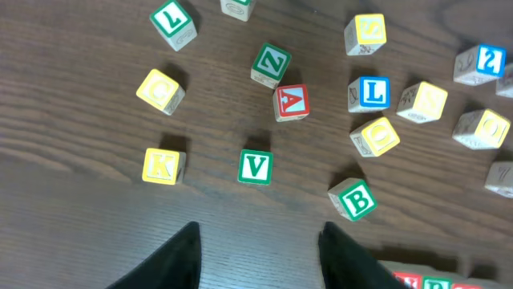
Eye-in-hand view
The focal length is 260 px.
If the gripper were to line up with the yellow-faced cube @ (x=374, y=137), would it shift left or right?
=> right
Shift the hand to face the yellow cube @ (x=159, y=91): how much over and up or down? (in cm)
=> left by 9.1 / up by 1.1
Approach-axis distance from fingertips to the yellow cube @ (x=159, y=91), please. (in cm)
=> 16.5
Measured only along the gripper's pointing direction, how far away from the fingertips is the yellow-faced cube @ (x=374, y=137)? (in cm)
=> 15.7
